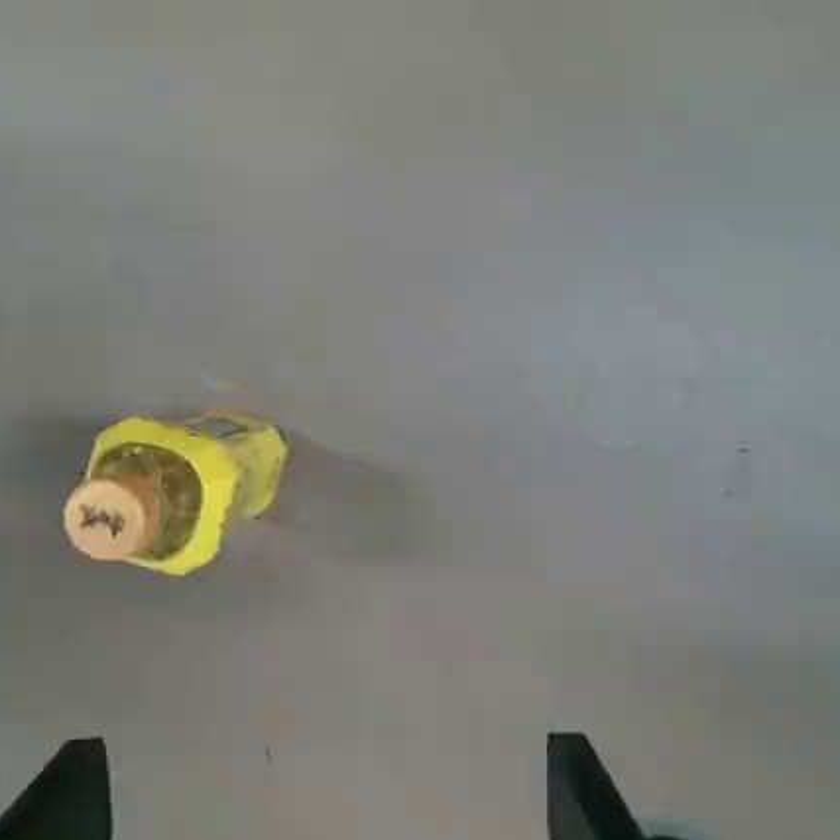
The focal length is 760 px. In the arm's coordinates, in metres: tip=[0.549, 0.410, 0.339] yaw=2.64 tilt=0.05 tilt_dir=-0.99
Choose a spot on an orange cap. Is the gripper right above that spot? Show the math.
Orange cap: at (115, 516)
Going straight down, the gripper lands at: (386, 512)
Error right in the picture ~ -0.088 m
Error up in the picture ~ 0.032 m
Picture right, in the arm's axes = (cos(yaw), sin(yaw)) = (cos(2.64), sin(2.64)) = (-0.877, 0.481)
Picture up, in the arm's axes = (-sin(yaw), cos(yaw)) = (-0.481, -0.877)
Move = error right * picture right + error up * picture up = -0.088 * (-0.877, 0.481) + 0.032 * (-0.481, -0.877) = (0.062, -0.070) m
Goal = tip + move = (0.549, 0.410) + (0.062, -0.070) = (0.611, 0.340) m
Distance to move = sqrt(0.062**2 + (-0.070)**2) = 0.094 m
Lined up (within 0.02 m)? 0.094 >= 0.02, so no
